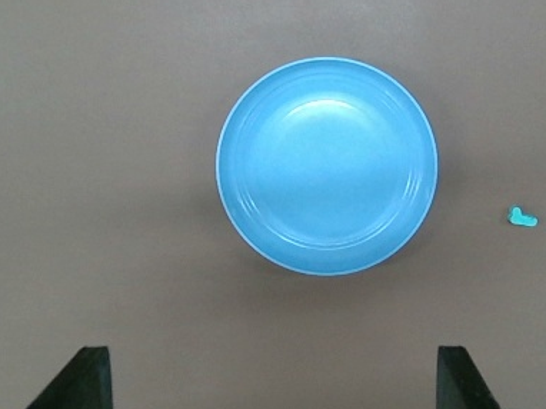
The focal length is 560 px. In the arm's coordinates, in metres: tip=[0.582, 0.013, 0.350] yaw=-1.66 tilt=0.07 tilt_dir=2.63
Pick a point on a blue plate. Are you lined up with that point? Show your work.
Blue plate: at (326, 149)
Going straight down, the gripper lands at: (310, 158)
Offset right in the picture ≈ 0.014 m
Offset up in the picture ≈ 0.008 m
Picture right, in the arm's axes = (cos(yaw), sin(yaw)) = (cos(-1.66), sin(-1.66)) = (-0.089, -0.996)
Picture up, in the arm's axes = (-sin(yaw), cos(yaw)) = (0.996, -0.089)
Move = offset right × picture right + offset up × picture up = 0.014 × (-0.089, -0.996) + 0.008 × (0.996, -0.089) = (0.007, -0.015) m
Goal = tip + move = (0.582, 0.013) + (0.007, -0.015) = (0.589, -0.002) m
Length of the move = √(0.007² + (-0.015)²) = 0.017 m
Lined up (within 0.02 m)? 0.017 < 0.02, so yes
